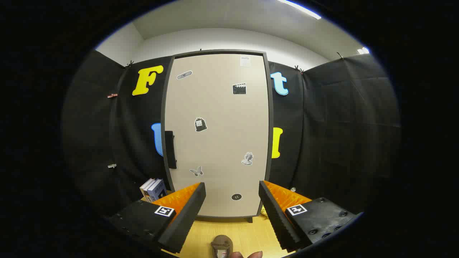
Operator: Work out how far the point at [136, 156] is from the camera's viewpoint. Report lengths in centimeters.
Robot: 71.7 cm
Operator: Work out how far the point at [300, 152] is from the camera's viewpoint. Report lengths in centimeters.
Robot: 87.6 cm
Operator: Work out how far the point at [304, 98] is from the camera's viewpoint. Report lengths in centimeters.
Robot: 85.4 cm
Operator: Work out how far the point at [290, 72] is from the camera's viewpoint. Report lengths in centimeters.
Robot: 82.9 cm
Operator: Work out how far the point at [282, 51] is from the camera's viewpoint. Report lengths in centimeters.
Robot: 88.3 cm
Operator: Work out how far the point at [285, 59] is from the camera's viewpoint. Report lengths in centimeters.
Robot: 89.0 cm
